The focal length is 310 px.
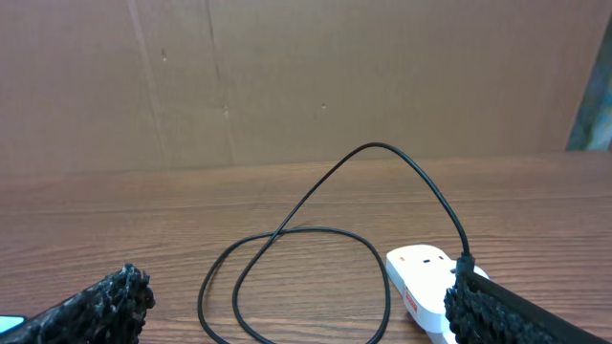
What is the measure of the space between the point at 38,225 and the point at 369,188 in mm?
541

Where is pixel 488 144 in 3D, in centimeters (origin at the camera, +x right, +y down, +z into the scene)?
(37.1, -5.2, 61.7)

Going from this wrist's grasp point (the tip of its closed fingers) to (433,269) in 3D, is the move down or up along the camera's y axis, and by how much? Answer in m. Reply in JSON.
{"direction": "down", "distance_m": 0.065}

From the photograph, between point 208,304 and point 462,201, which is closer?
point 208,304

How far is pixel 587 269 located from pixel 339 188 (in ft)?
1.055

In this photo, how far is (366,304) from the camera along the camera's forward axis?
309mm

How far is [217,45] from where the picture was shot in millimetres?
567

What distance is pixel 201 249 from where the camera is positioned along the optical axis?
40.7 centimetres

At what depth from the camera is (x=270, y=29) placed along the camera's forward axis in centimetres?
55.1

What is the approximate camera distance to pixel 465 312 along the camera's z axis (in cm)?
8.8

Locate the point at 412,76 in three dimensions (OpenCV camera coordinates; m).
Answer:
(0.203, -0.174, 0.573)

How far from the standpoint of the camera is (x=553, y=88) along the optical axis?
22.34 inches

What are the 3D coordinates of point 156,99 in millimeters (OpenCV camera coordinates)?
(-290, -141, 611)

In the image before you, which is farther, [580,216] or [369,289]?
[580,216]

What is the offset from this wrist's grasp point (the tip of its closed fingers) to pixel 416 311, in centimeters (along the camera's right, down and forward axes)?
(9.4, 8.1, 16.0)

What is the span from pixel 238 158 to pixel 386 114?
0.313m

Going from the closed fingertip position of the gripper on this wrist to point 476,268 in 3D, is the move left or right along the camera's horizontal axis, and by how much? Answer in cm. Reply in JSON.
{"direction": "right", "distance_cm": 15.0}

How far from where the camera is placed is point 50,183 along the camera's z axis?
645mm

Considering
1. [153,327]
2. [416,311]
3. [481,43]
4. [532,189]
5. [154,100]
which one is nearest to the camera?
[416,311]

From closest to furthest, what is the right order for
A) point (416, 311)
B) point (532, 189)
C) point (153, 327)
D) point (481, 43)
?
point (416, 311)
point (153, 327)
point (532, 189)
point (481, 43)

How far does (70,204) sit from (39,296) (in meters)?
0.247

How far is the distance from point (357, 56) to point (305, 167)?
228mm

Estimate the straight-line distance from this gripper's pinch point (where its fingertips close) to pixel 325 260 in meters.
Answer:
0.288

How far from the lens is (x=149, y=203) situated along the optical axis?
0.534m

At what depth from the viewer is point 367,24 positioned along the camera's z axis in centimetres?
54.1

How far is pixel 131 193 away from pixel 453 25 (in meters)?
0.653
